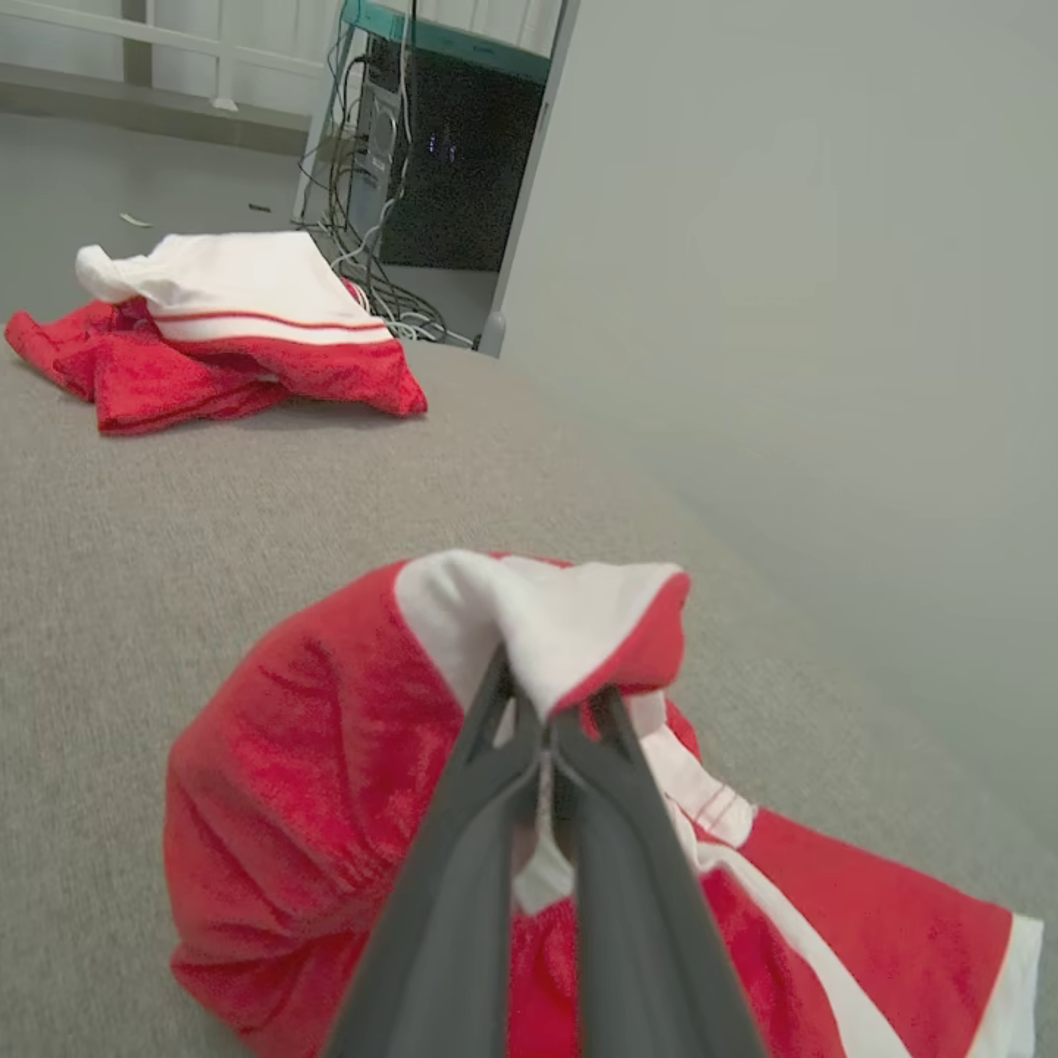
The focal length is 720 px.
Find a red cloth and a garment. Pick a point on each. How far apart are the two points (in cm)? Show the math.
Red cloth: at (153, 379), depth ~ 35.9 cm
Garment: at (224, 328), depth ~ 35.7 cm
Gap across the image ~ 4.4 cm
Depth gap = 35.9 - 35.7 = 0.2 cm
Total distance = sqrt(gap across the image**2 + depth gap**2) = sqrt(4.4**2 + 0.2**2) = 4.4 cm
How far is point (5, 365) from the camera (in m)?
0.388
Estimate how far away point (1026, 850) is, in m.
0.321
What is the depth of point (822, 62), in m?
0.614
